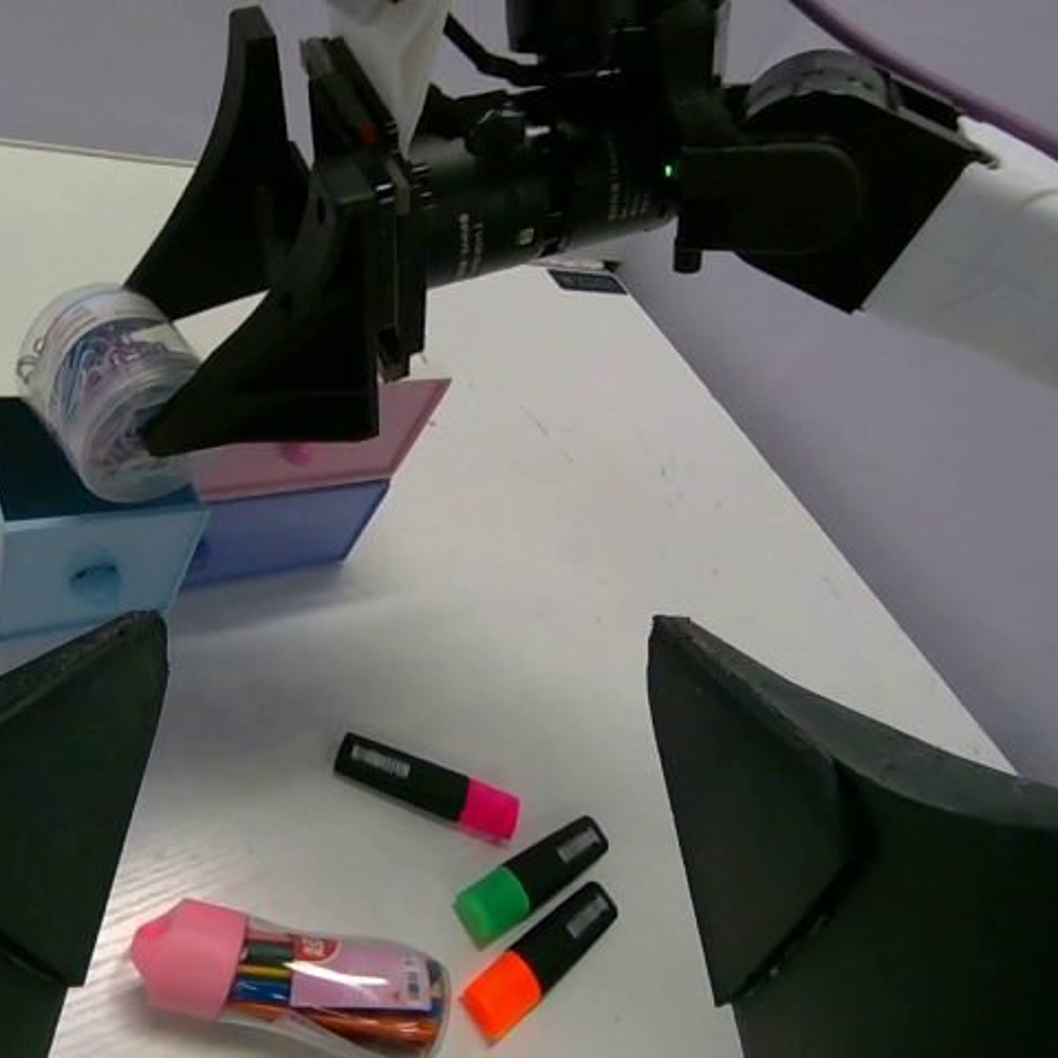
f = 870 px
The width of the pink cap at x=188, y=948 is 4.4 cm.
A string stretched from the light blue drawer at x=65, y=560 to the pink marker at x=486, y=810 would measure 26.2 cm.
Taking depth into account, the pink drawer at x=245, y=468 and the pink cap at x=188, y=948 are 21.5 cm apart.
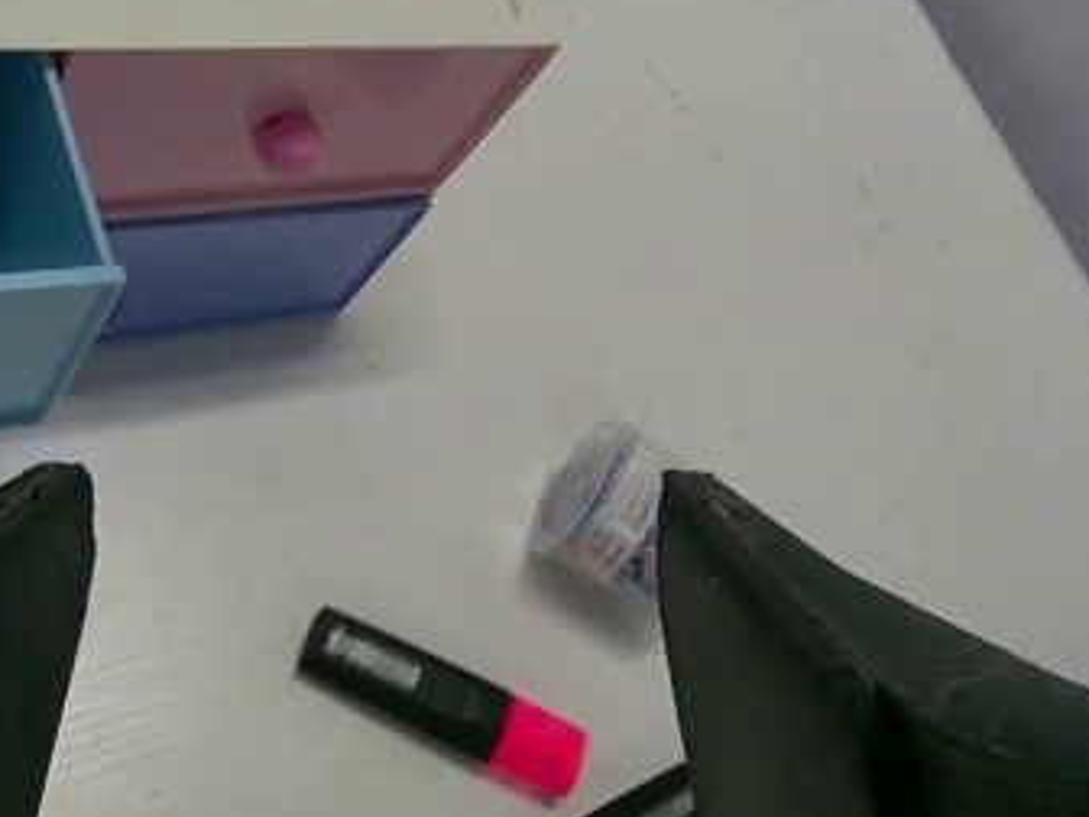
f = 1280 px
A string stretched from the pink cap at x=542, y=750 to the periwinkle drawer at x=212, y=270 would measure 19.7 cm.
